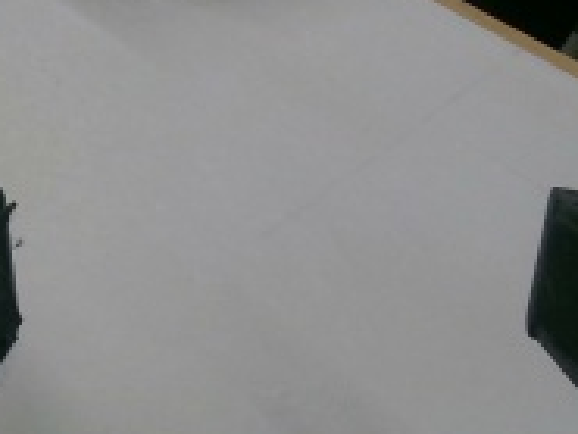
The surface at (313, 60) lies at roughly 31.7 cm from the camera.
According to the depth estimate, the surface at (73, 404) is 14.8 cm from the camera.
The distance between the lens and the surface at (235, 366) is 17.2 cm.
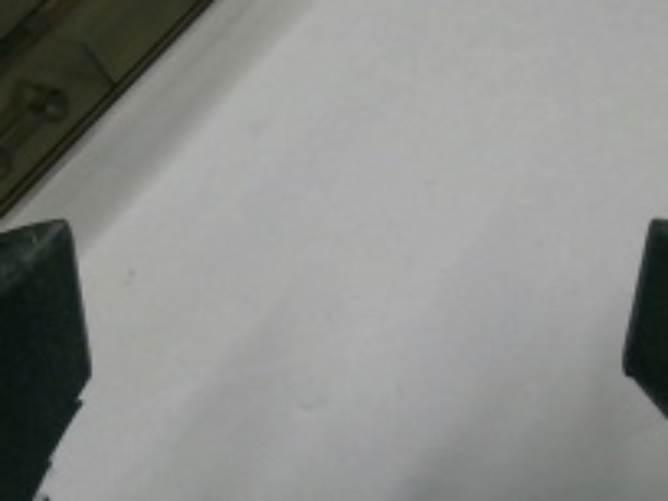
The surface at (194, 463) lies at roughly 14.2 cm from the camera.
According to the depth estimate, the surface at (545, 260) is 14.3 cm from the camera.
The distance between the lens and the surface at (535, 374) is 12.9 cm.
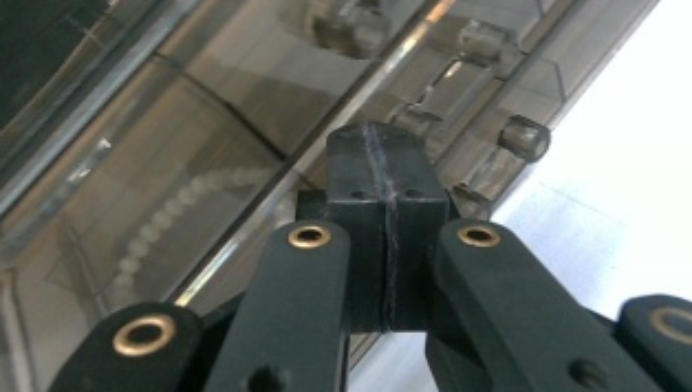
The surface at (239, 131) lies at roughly 8.2 cm from the camera.
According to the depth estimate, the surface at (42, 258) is 7.2 cm from the camera.
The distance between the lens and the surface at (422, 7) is 9.3 cm.
